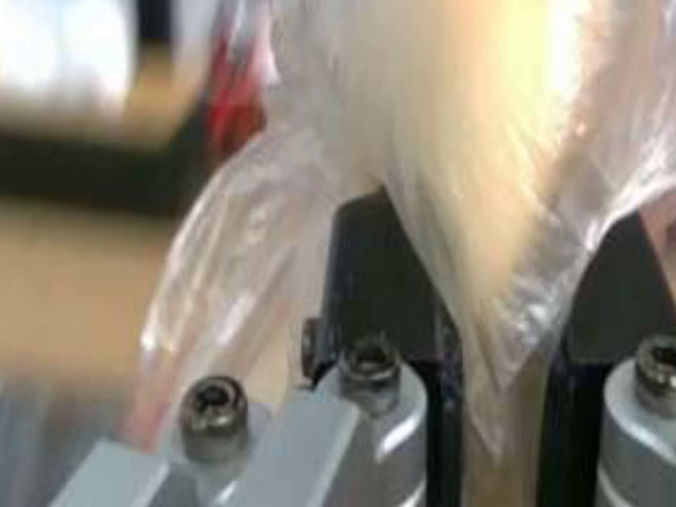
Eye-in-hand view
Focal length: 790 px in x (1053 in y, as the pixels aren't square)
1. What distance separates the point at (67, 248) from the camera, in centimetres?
Close to 67.5 cm.
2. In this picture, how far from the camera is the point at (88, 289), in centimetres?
Estimated at 63.6 cm.
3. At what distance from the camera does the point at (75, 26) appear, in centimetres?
Looks like 64.9 cm.
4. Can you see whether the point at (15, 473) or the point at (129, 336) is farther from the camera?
The point at (129, 336) is farther.
